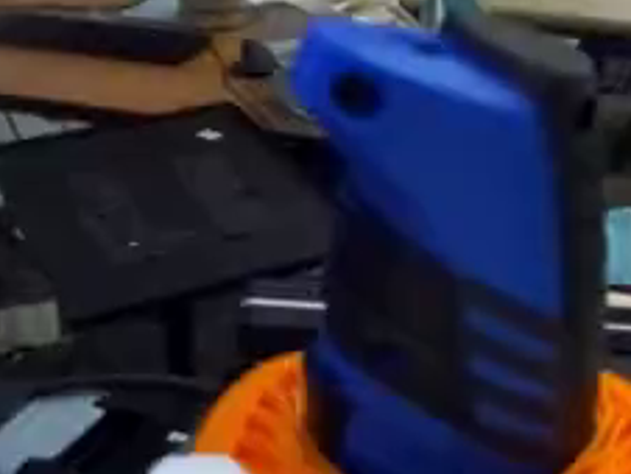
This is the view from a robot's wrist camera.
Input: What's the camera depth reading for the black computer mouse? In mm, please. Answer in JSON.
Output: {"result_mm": 1520}
